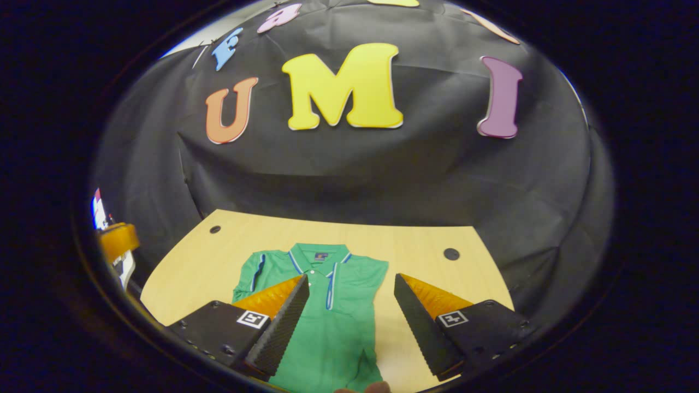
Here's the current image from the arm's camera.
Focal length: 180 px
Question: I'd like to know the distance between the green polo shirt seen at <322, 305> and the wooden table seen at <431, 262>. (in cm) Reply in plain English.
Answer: Somewhere around 30.3 cm.

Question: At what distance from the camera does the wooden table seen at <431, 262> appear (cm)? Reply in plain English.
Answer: Depth: 40.9 cm.

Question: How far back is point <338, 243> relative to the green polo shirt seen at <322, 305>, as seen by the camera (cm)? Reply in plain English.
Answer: By about 19.4 cm.

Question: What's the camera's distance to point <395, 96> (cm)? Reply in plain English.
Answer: Roughly 36.2 cm.

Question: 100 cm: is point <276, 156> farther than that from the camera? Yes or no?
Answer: no

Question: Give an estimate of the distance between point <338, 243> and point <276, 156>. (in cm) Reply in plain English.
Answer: Looks like 38.6 cm.

